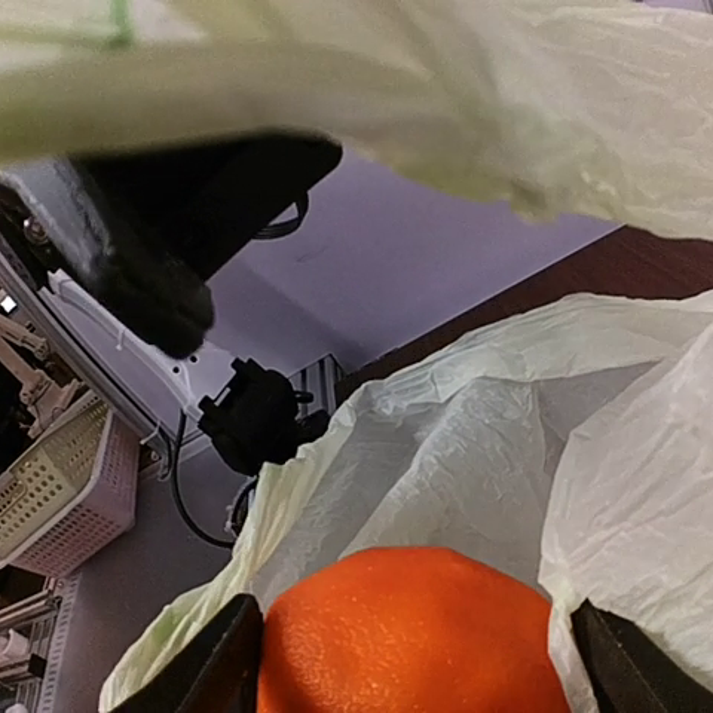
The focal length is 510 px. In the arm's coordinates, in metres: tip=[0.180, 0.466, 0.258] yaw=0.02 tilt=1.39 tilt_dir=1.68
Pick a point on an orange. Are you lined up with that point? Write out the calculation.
Orange: at (415, 630)
Spot straight below the gripper: (419, 623)
Offset right in the picture ≈ 0.006 m
Offset up in the picture ≈ -0.008 m
Picture right, in the arm's axes = (cos(yaw), sin(yaw)) = (cos(0.02), sin(0.02)) = (1.000, 0.020)
Picture up, in the arm's axes = (-sin(yaw), cos(yaw)) = (-0.020, 1.000)
Move = offset right × picture right + offset up × picture up = 0.006 × (1.000, 0.020) + (-0.008) × (-0.020, 1.000) = (0.006, -0.008) m
New position = tip + move = (0.180, 0.466) + (0.006, -0.008) = (0.186, 0.458) m
Distance to move = √(0.006² + (-0.008)²) = 0.010 m
Lined up (within 0.02 m)? 0.010 < 0.02, so yes
